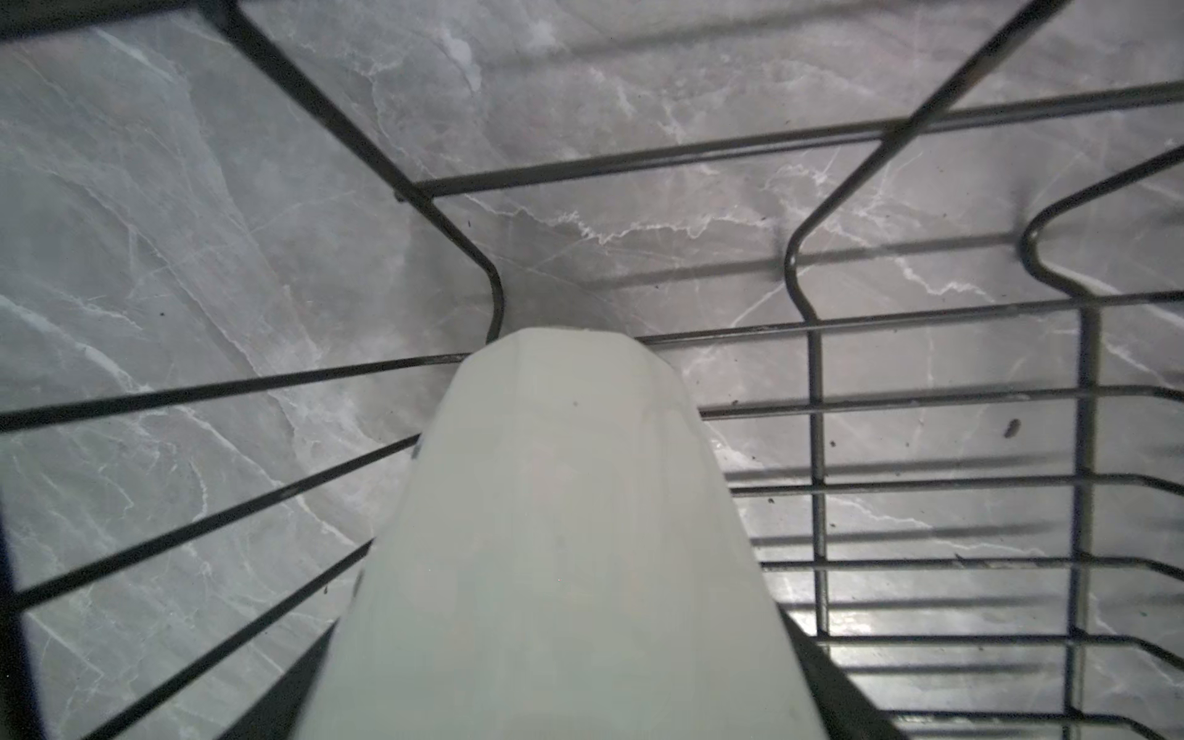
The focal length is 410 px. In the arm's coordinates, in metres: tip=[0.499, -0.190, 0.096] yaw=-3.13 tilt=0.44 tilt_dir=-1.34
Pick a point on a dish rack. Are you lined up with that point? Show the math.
Dish rack: pixel (277, 715)
Spot straight below the gripper: (583, 501)
Offset right in the image: about -0.039 m
Offset up in the image: about 0.005 m (measured parallel to the ground, though from here the point appears below the landing spot)
Image right, in the arm's axes = (cos(yaw), sin(yaw)) = (cos(-3.13), sin(-3.13)) = (-1.000, -0.012)
Image up, in the arm's axes = (-sin(yaw), cos(yaw)) = (0.012, -1.000)
Move = offset right * image right + offset up * image up = -0.039 * (-1.000, -0.012) + 0.005 * (0.012, -1.000) = (0.039, -0.005) m
Goal = tip + move = (0.499, -0.190) + (0.039, -0.005) = (0.538, -0.195) m
Distance to move = sqrt(0.039^2 + (-0.005)^2) = 0.039 m
Lined up (within 0.02 m)? 0.039 >= 0.02, so no
